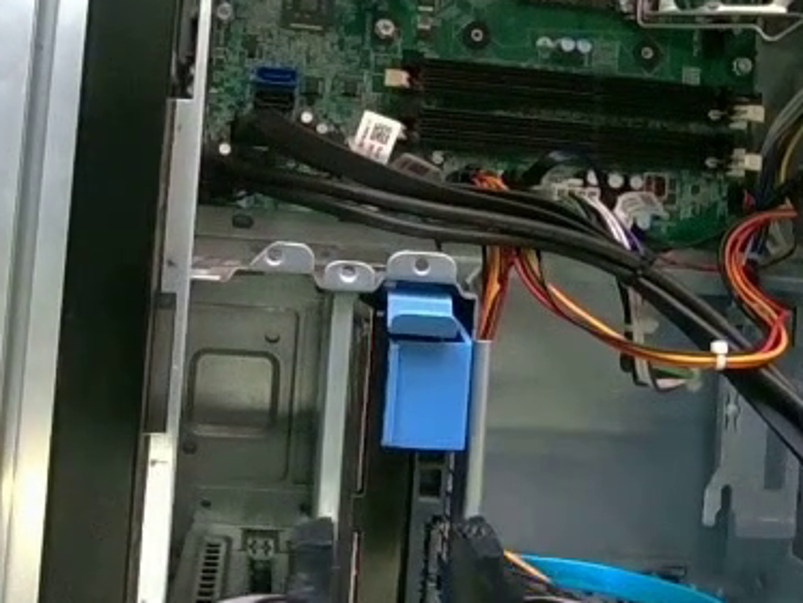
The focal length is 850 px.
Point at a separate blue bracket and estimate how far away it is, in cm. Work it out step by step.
Location: (427, 341)
Edges: (427, 448), (430, 291)
Apparent size = sqrt((430 - 427)^2 + (448 - 291)^2) = 157 px
True size ≈ 3.9 cm
Depth = focal length * true size / apparent size = 850 * 3.9 / 157 = 21.1 cm
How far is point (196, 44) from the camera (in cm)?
19.8
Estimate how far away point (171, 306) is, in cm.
19.5
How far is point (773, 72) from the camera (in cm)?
38.3
